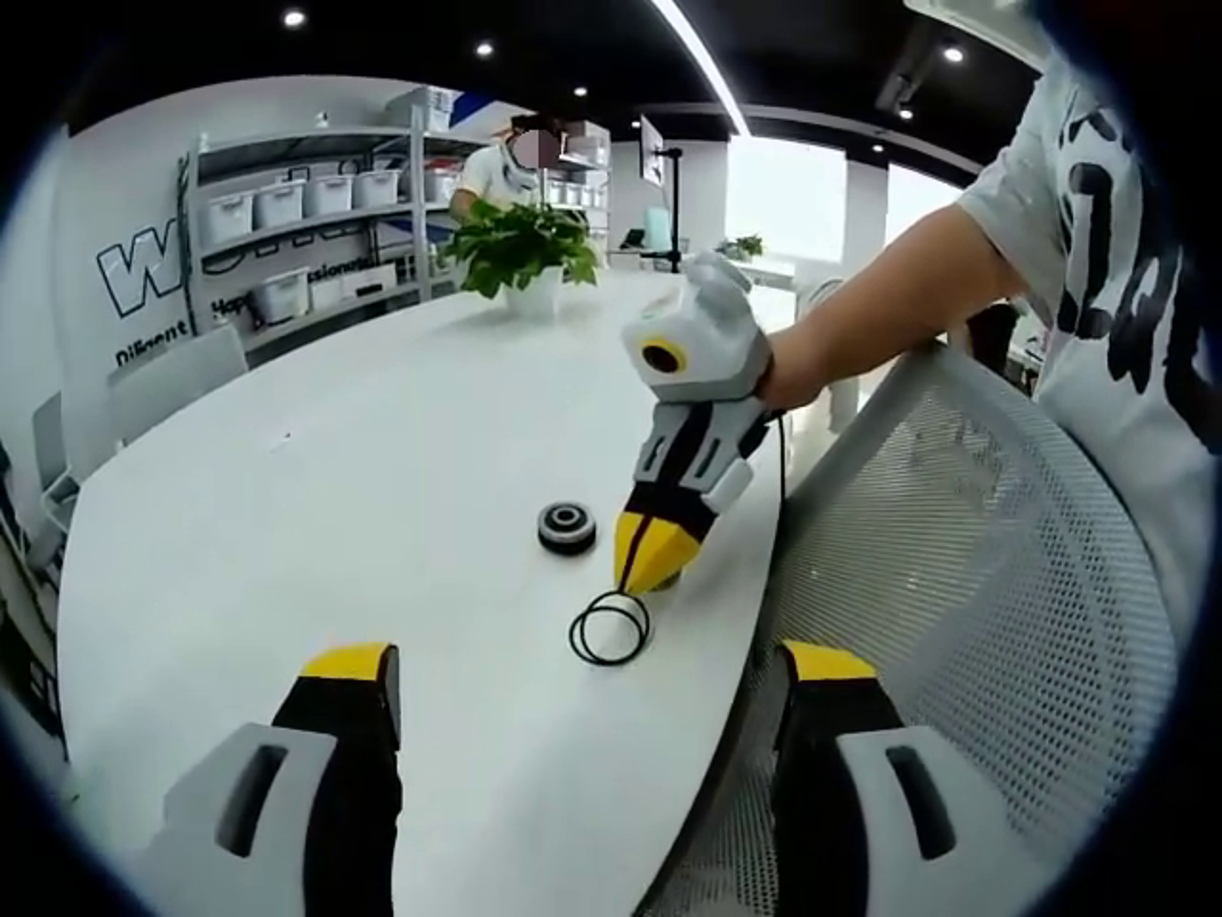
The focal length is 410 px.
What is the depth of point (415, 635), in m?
0.22
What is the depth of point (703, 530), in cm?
22.1
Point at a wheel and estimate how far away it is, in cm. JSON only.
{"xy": [568, 526], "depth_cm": 28.6}
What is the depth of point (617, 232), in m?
5.05
